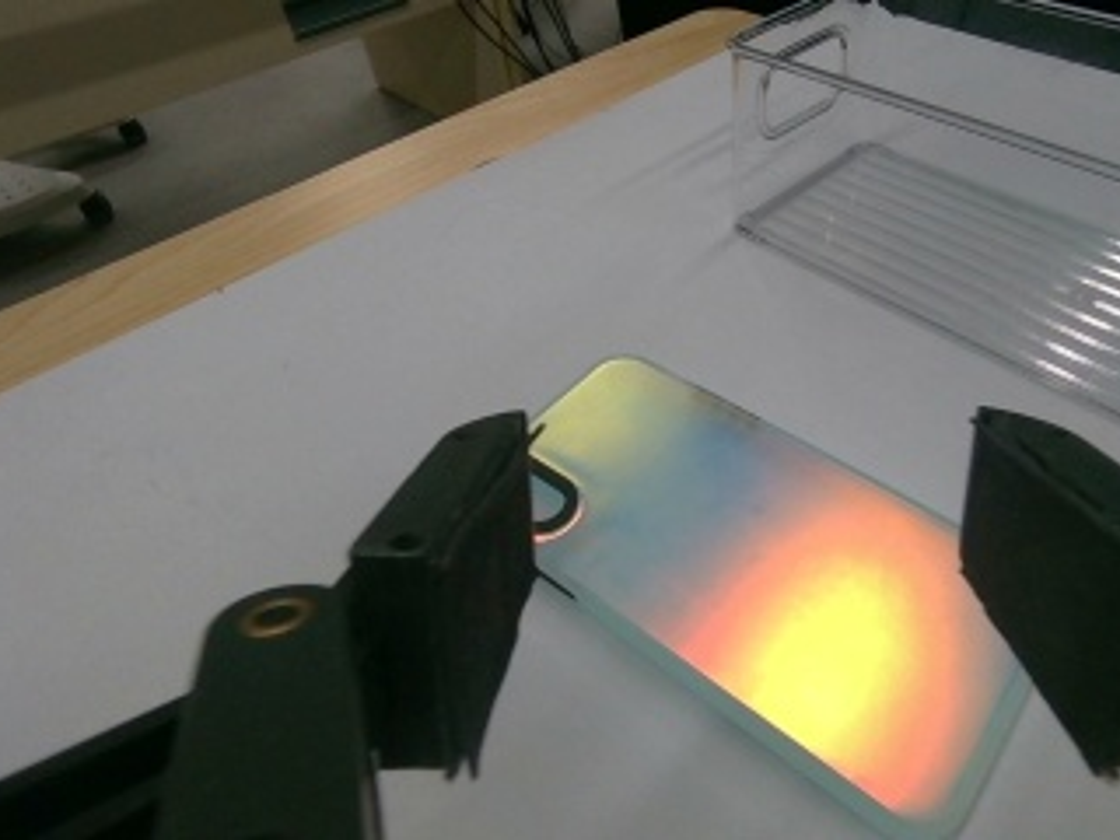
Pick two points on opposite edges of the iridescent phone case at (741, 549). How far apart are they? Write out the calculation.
Physical span ≈ 14.9 cm
Edges: (550, 410), (1002, 741)
Span in the image = √((1002 - 550)² + (741 - 410)²) = 560 px
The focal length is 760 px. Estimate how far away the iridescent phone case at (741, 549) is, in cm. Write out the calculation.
Depth = focal length · physical span / span in the image = 760 · 14.9 / 560 = 20.2 cm
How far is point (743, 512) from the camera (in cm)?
21.3
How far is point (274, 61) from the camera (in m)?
1.217
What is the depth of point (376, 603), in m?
0.069
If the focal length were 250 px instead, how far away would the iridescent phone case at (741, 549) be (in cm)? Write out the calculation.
Depth = focal length · physical span / span in the image = 250 · 14.9 / 560 = 6.7 cm
